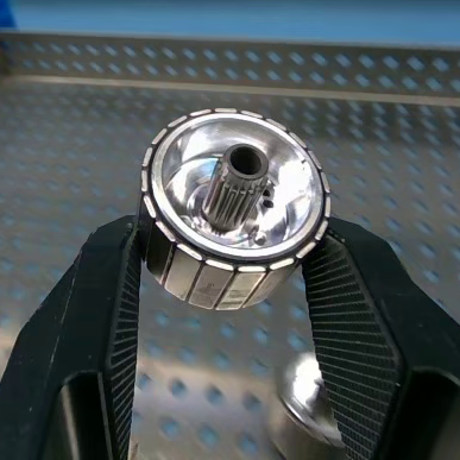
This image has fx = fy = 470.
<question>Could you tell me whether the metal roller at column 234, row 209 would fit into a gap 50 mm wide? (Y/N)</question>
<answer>Y</answer>
